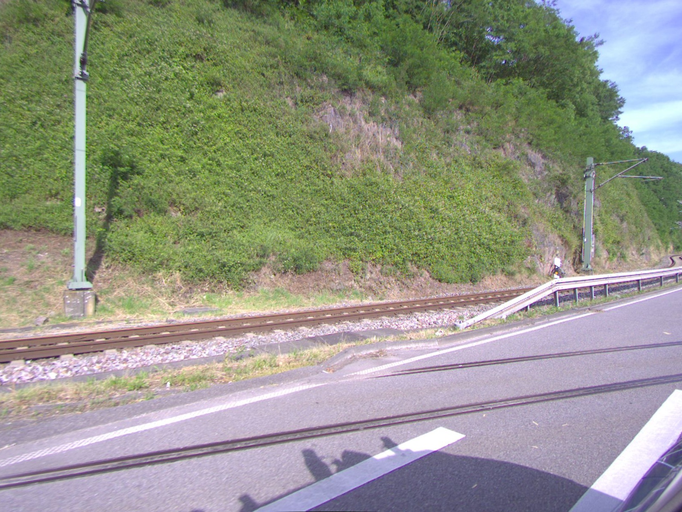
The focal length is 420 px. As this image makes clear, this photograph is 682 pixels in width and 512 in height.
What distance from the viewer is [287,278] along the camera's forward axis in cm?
1401

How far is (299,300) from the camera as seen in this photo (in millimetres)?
12992

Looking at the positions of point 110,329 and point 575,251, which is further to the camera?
point 575,251

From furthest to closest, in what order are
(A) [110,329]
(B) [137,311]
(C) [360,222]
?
1. (C) [360,222]
2. (B) [137,311]
3. (A) [110,329]

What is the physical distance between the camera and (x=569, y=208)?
31608 millimetres

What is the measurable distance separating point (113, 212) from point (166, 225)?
5.34 ft

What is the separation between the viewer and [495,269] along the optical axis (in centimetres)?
2127

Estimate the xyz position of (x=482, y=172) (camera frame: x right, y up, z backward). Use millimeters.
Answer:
(9078, 5161, -27356)

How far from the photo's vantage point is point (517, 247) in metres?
24.2

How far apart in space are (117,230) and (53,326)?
443cm

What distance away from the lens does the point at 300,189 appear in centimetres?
1861

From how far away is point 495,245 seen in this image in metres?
22.0

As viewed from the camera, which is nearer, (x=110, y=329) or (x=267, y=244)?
(x=110, y=329)

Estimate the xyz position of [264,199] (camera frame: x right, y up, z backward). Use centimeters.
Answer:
(-316, 221, -1716)

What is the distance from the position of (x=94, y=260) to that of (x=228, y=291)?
3.79 meters

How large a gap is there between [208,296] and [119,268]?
8.32 ft

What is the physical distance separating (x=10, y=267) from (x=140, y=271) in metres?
3.03

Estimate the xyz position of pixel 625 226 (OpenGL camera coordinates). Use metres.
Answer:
(26.51, 2.67, -40.16)

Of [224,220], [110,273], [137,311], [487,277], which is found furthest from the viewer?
[487,277]

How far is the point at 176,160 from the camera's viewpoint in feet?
55.9

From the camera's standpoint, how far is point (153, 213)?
13.9 m

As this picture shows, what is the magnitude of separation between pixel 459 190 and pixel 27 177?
1874 centimetres

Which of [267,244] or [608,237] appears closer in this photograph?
[267,244]
